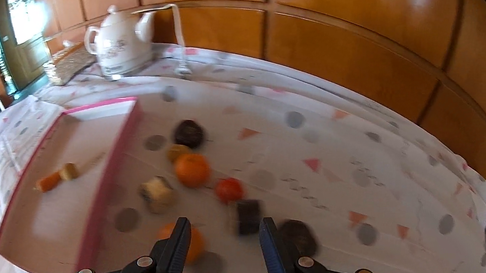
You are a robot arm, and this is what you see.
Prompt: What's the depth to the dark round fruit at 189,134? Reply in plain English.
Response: 26.7 centimeters.

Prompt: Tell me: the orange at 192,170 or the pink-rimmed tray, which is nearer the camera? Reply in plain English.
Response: The closer one is the orange.

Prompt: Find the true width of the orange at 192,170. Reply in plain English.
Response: 3.7 centimeters

